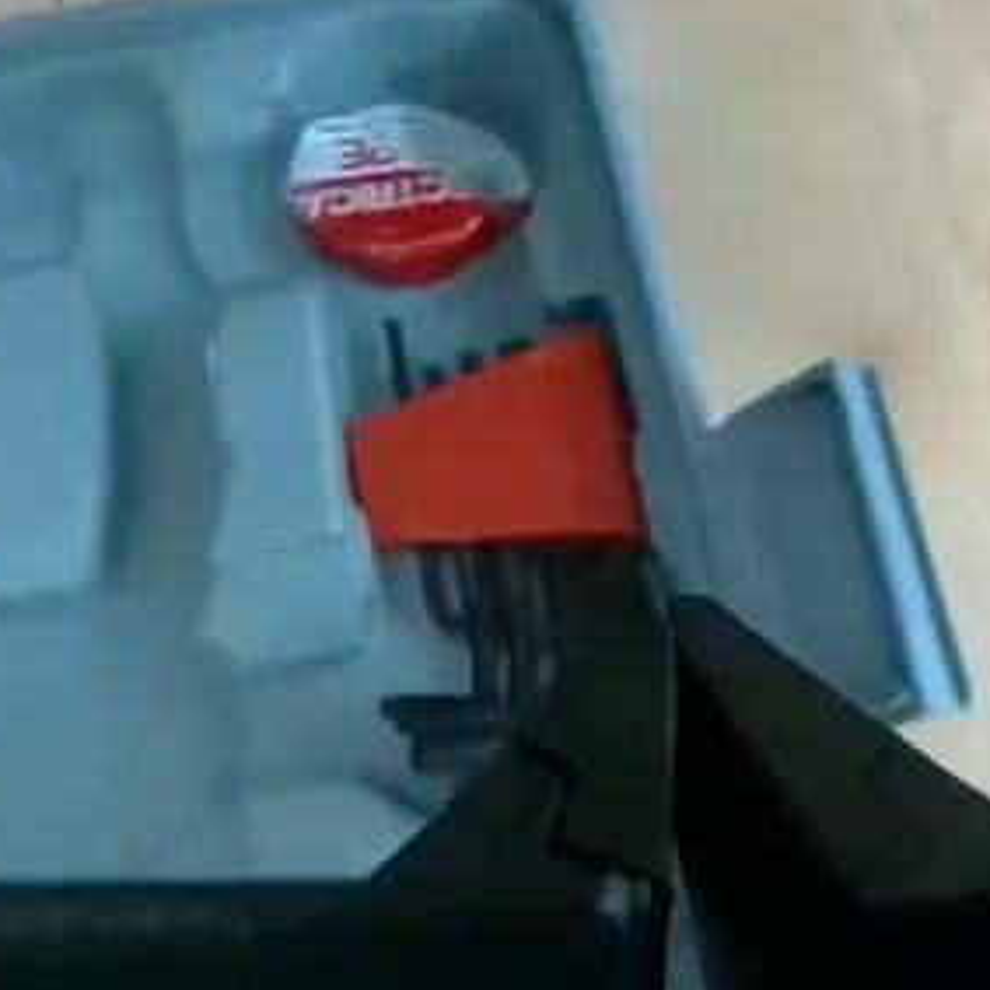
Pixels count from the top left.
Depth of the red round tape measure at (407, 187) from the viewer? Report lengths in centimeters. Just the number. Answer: 15.6
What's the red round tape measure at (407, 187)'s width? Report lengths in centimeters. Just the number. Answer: 3.2
